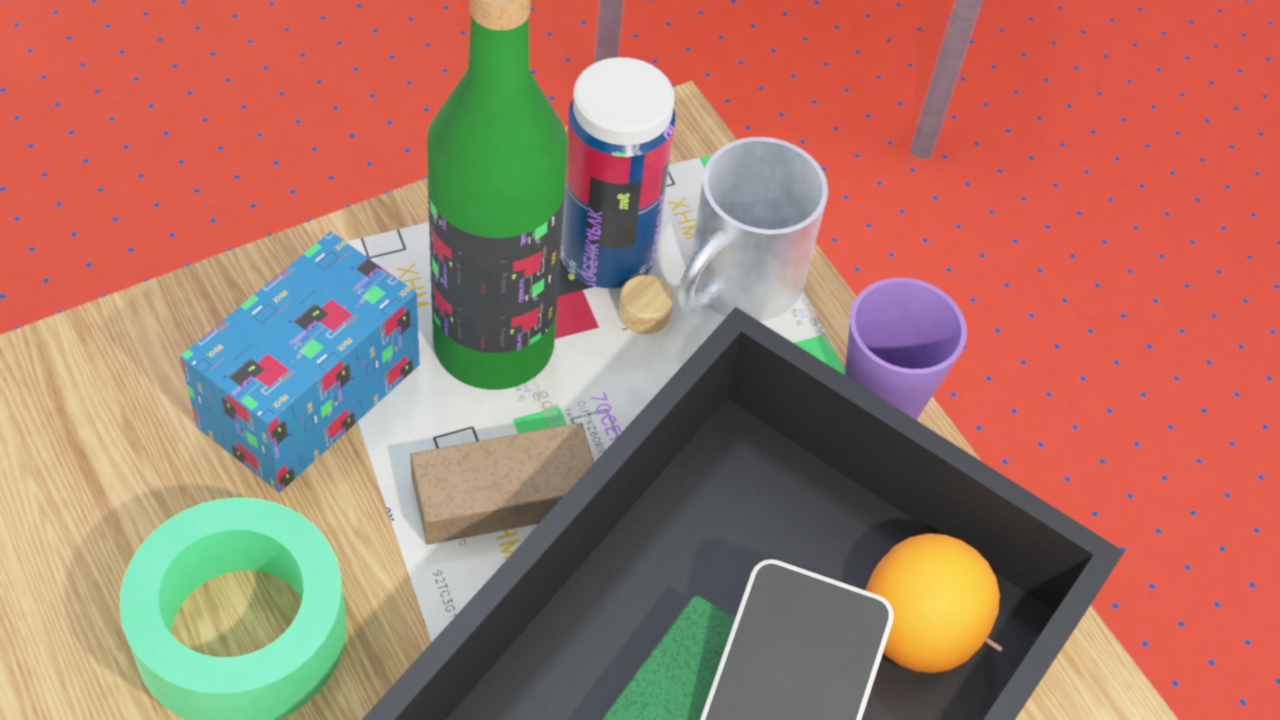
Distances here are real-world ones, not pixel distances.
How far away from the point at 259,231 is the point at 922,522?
107.0cm

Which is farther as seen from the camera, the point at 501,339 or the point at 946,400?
the point at 946,400

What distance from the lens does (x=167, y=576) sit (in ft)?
3.109

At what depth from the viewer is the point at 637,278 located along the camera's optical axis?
1.111 m

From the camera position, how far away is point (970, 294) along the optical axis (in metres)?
1.939

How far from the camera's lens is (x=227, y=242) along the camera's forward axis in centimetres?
190.0

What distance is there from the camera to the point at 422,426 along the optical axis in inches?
41.77

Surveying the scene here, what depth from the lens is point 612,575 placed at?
3.317ft

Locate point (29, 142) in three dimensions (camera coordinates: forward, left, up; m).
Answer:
(1.956, 0.678, 0.241)

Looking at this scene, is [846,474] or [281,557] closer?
[281,557]

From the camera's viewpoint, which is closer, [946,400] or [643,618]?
[643,618]

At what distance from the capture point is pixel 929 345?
1067 millimetres

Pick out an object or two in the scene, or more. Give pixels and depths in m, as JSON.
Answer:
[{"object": "bottle", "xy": [496, 209], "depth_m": 0.937}, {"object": "cylinder", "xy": [645, 304], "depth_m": 1.100}]

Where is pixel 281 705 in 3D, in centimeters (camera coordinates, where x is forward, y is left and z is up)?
(93.8, 19.1, -18.4)

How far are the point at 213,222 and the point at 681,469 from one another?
1.011 metres

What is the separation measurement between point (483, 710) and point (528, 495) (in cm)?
12.5

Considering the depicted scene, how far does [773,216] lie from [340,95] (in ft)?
3.304

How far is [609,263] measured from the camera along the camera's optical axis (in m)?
1.102
